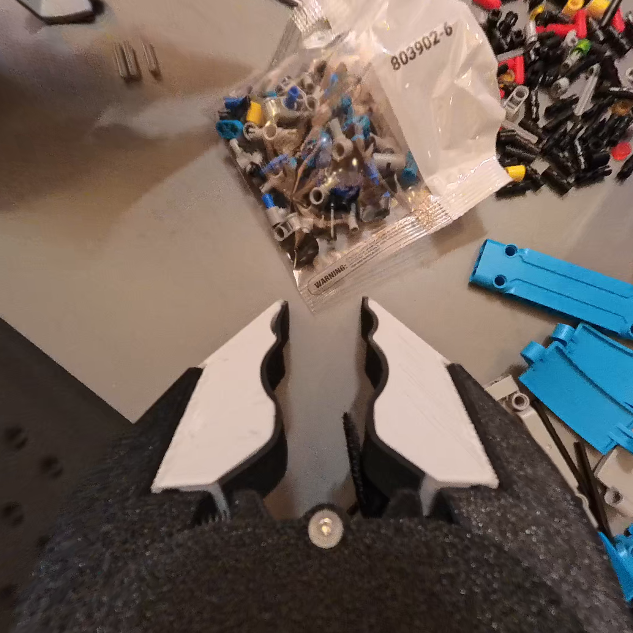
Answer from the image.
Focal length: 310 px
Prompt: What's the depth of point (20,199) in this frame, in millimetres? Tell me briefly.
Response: The range from the camera to point (20,199) is 184 mm.

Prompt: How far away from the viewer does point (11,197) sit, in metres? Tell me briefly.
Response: The estimated depth of point (11,197) from the camera is 0.184 m.

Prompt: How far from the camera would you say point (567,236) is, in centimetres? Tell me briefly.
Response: The distance from the camera to point (567,236) is 15.2 cm.

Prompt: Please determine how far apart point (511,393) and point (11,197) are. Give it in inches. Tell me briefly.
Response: The straight-line distance between point (511,393) and point (11,197) is 11.2 in.

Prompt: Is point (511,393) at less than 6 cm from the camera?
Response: no

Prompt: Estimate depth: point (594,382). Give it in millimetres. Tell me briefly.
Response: From where the picture was taken, point (594,382) is about 133 mm away.

